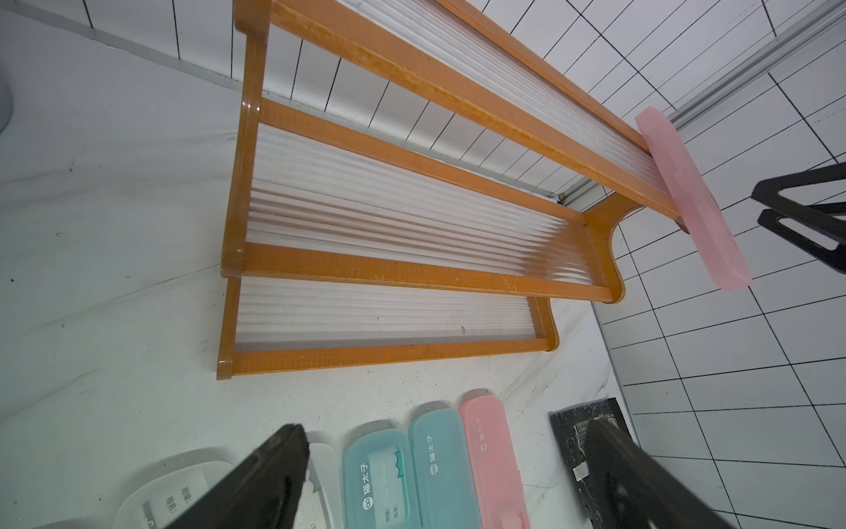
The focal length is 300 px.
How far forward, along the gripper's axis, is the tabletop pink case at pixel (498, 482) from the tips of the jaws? 174 mm.
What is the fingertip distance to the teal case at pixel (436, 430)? 311 mm.
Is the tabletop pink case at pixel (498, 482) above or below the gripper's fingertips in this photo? Below.
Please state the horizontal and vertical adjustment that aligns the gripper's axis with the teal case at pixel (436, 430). Right: 4 mm and down: 253 mm.
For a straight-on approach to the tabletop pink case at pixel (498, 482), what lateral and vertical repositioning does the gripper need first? Right: 88 mm and down: 343 mm.
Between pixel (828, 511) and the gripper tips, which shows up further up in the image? The gripper tips.
